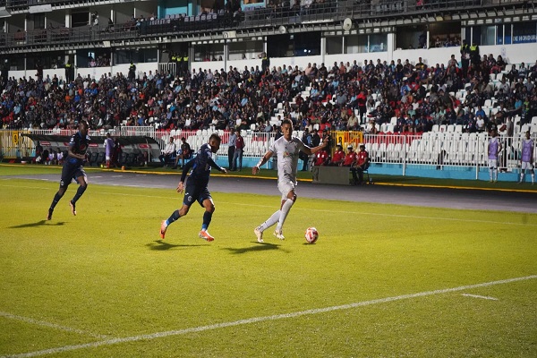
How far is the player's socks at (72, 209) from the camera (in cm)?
1825.8
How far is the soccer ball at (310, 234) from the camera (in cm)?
1389.8
